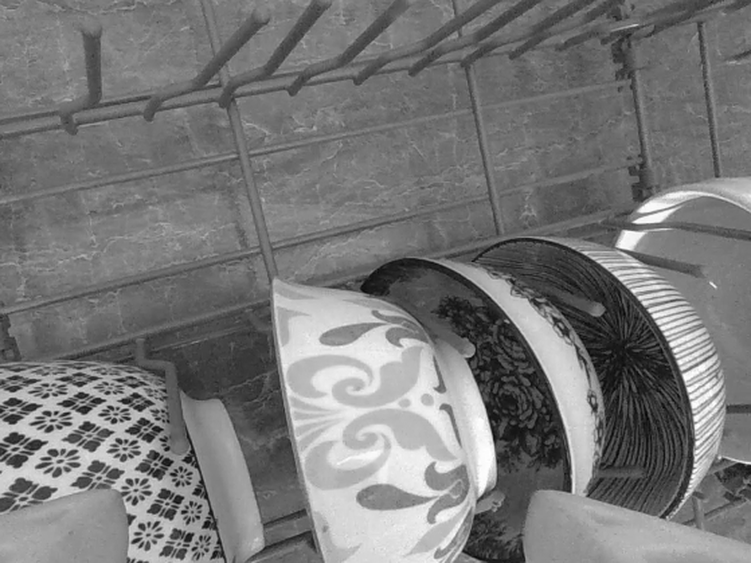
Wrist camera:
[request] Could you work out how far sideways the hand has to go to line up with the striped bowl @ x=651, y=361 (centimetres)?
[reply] Best guess: 9.6 centimeters right.
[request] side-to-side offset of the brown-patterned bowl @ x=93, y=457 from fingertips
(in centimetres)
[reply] 5.8 centimeters left.
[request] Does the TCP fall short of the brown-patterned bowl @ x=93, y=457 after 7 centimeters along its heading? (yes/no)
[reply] no
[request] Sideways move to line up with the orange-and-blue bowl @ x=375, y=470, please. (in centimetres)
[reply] Something like 1.2 centimeters right.
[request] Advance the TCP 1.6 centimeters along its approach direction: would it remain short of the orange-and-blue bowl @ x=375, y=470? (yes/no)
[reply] yes
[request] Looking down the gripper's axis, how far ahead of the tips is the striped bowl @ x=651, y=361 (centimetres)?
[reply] About 6.6 centimeters, forward only.
